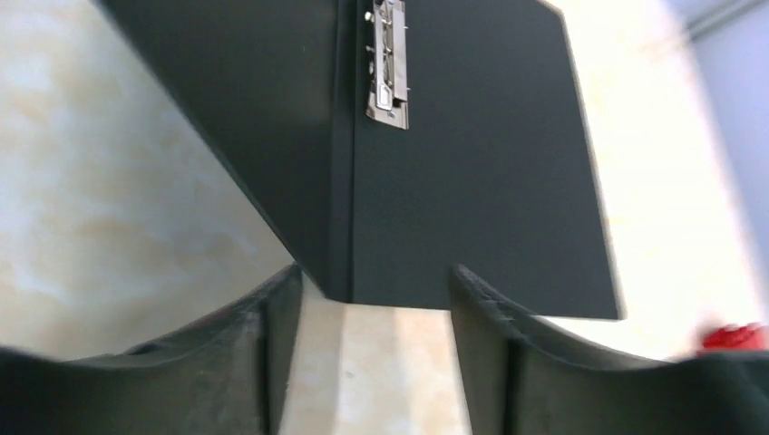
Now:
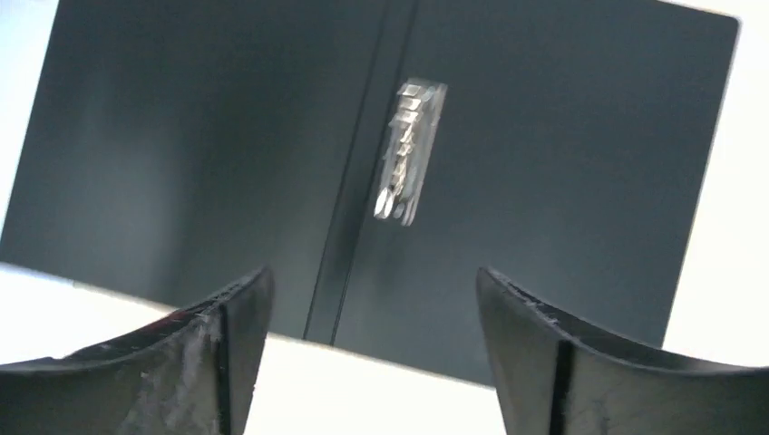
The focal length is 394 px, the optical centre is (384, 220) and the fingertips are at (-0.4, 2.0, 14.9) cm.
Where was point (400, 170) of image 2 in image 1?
[388, 69]
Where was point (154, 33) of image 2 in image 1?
out of view
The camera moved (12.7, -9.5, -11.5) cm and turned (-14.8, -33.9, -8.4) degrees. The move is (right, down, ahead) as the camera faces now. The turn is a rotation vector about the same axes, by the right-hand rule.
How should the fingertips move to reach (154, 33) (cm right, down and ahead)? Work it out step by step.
Match in image 1: out of view, so can't triangulate
Depth ~ 28.4 cm
Right of the camera ~ -16.9 cm
Down from the camera ~ -13.7 cm
Offset = (right, down, depth) - fingertips = (-16.9, -13.7, 28.4) - (-0.4, 2.0, 14.9) = (-16.5, -15.7, 13.5) cm
Would the fingertips close on that exact spot? no
